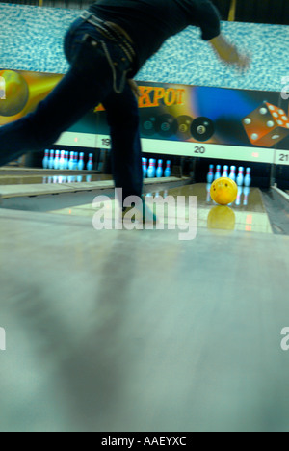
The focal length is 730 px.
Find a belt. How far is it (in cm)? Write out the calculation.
Pixel: (111, 33)
Endpoints: (84, 12), (135, 54)
Size in the image = sqrt((135 - 84)**2 + (54 - 12)**2) = 66 px
Actual size ~ 31.8 cm
Distance = focal length * actual size / size in the image = 730 * 31.8 / 66 = 351.7 cm
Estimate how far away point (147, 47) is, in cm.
363.6
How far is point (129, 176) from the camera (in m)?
3.915
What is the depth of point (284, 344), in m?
2.443
